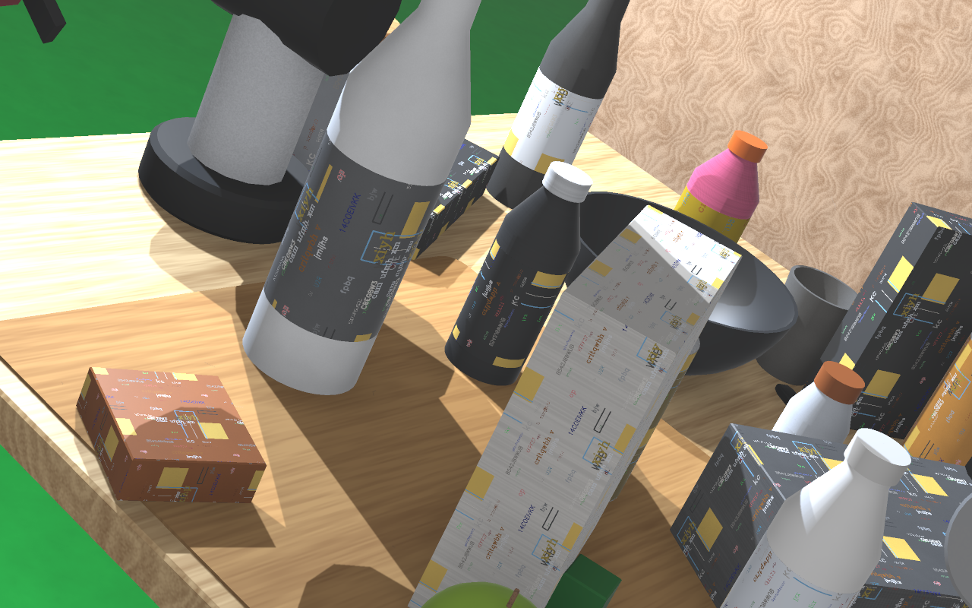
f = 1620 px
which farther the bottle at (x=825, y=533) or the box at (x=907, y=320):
The box.
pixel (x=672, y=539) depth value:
39.8 inches.
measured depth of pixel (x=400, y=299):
45.0 inches.
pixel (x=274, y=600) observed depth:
31.6 inches.
